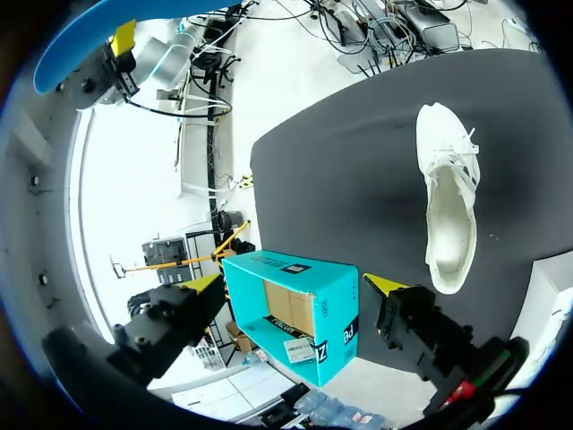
Measured from the camera, the point at (339, 306) is 33.4 cm away.
The camera sees the point at (254, 228) at a depth of 218.6 cm.
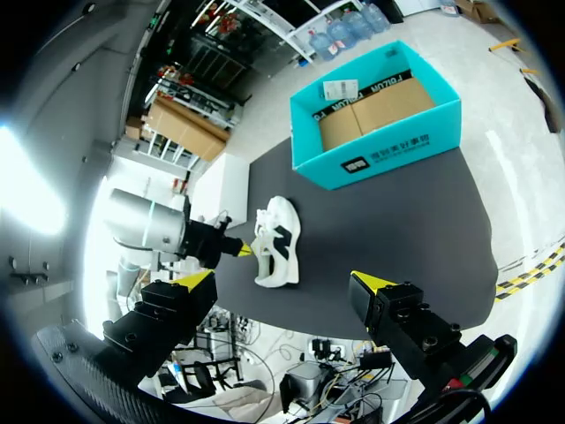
Measured from the camera, the point at (356, 328) is 36.1 cm away.
The camera sees the point at (240, 129) at a depth of 310.2 cm.
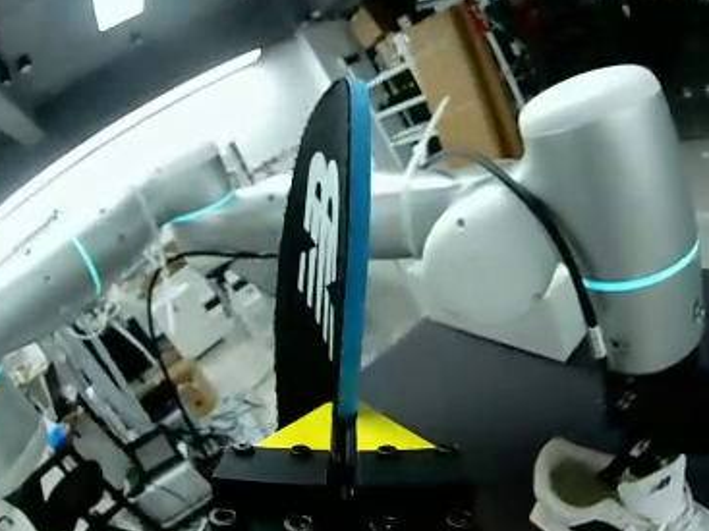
Measured from the camera, the point at (441, 325) is 89.2 cm away.
The camera sees the point at (161, 136) at a depth of 412.6 cm.
